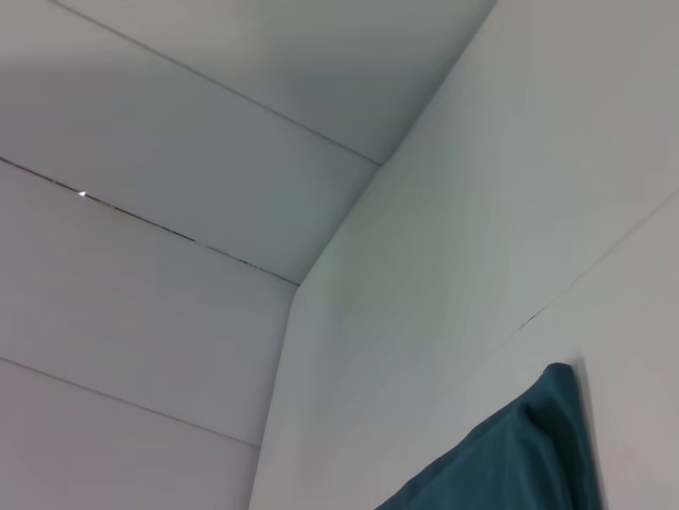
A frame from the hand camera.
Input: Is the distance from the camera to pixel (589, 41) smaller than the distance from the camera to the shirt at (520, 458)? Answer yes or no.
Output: no
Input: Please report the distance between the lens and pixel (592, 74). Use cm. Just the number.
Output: 57.7
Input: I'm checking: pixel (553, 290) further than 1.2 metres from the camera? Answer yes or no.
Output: no
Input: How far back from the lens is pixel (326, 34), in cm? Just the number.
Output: 97.3
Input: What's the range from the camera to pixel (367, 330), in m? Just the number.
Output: 0.865
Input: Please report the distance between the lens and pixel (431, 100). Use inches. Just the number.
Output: 40.6
